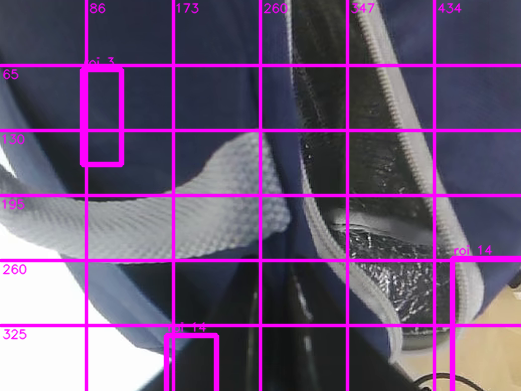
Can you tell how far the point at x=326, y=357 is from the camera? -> Along the camera's viewing axis, the point at x=326, y=357 is 7.7 cm out.
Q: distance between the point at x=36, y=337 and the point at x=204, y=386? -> Straight-line distance, the point at x=36, y=337 to the point at x=204, y=386: 25.6 cm.
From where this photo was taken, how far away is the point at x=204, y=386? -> From the lens, the point at x=204, y=386 is about 7.0 cm away.
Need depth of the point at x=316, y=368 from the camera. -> The picture puts the point at x=316, y=368 at a depth of 7.5 cm.
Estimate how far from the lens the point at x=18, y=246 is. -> In camera coordinates, the point at x=18, y=246 has a depth of 28.2 cm.
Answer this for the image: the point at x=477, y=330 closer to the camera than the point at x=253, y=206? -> nope
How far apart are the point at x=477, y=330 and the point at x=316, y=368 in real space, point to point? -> The vector from the point at x=477, y=330 to the point at x=316, y=368 has a length of 145.7 cm.
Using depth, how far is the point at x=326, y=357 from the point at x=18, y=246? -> The real-world distance between the point at x=326, y=357 and the point at x=18, y=246 is approximately 25.1 cm.
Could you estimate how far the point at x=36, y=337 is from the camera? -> The camera sees the point at x=36, y=337 at a depth of 29.0 cm.
